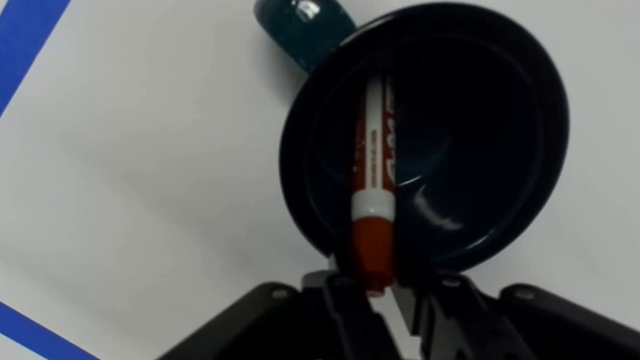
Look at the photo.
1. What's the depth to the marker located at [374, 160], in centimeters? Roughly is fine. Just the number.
17
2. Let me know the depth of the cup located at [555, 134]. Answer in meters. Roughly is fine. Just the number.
0.16
